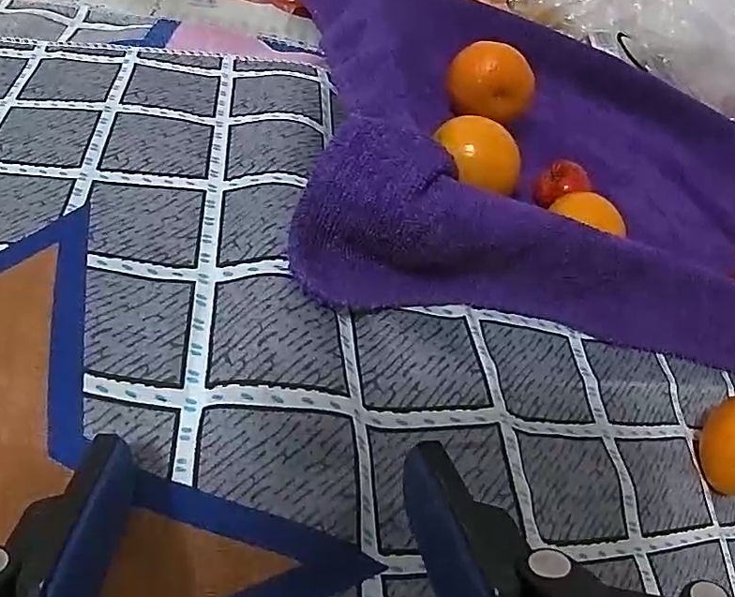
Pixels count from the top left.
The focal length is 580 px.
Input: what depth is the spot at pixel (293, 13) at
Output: 0.295 m
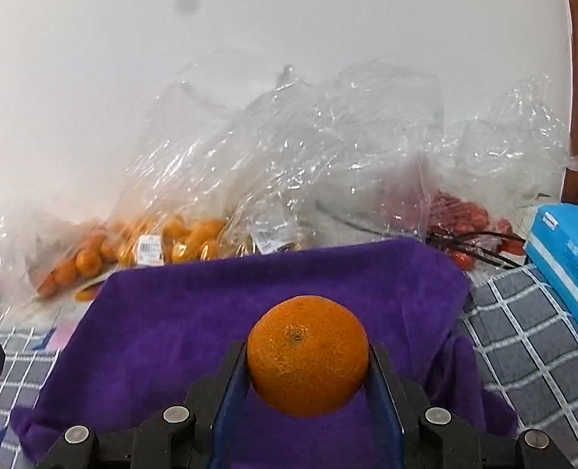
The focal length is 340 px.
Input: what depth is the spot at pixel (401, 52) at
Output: 0.369 m
